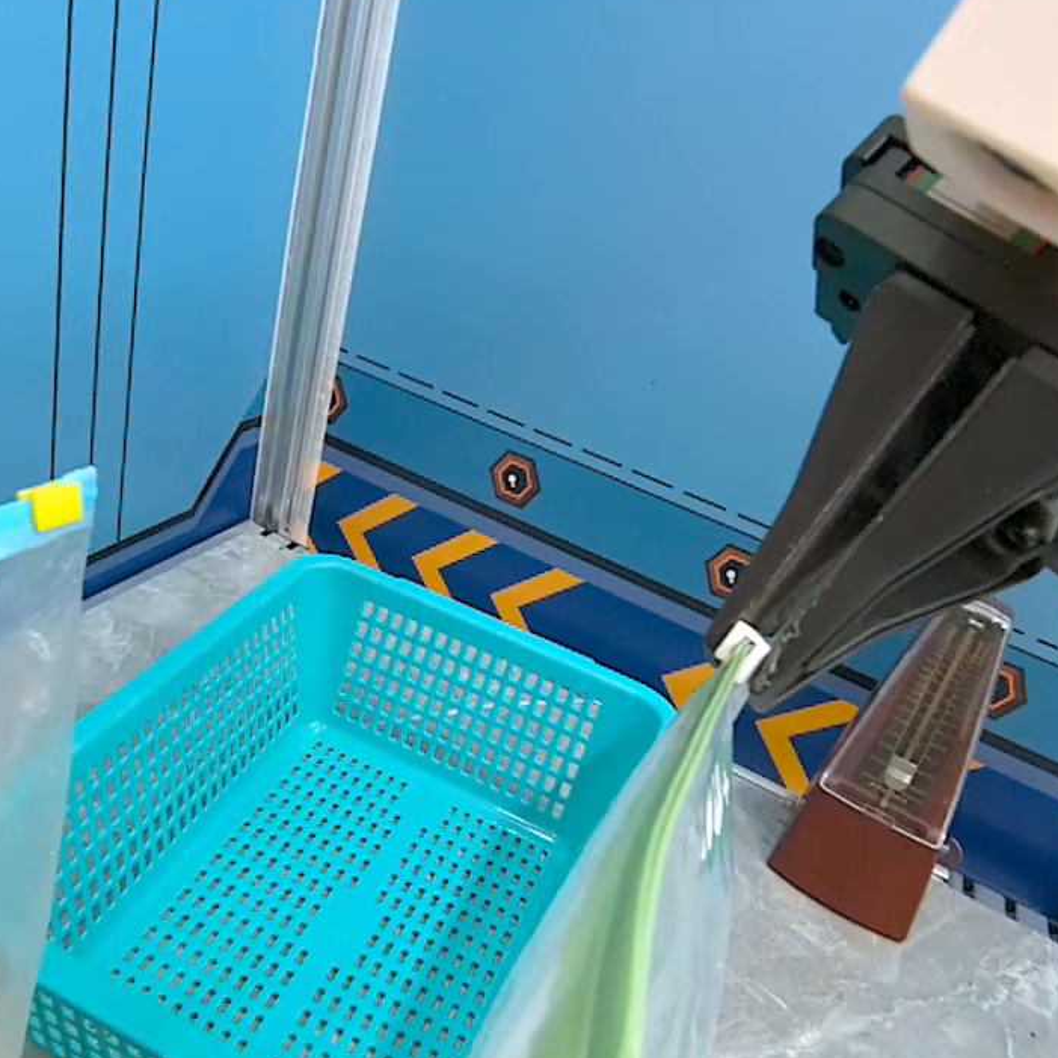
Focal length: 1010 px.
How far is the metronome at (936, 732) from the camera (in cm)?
60.3
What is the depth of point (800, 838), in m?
0.664
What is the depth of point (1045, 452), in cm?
18.3
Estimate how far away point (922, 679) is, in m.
0.625
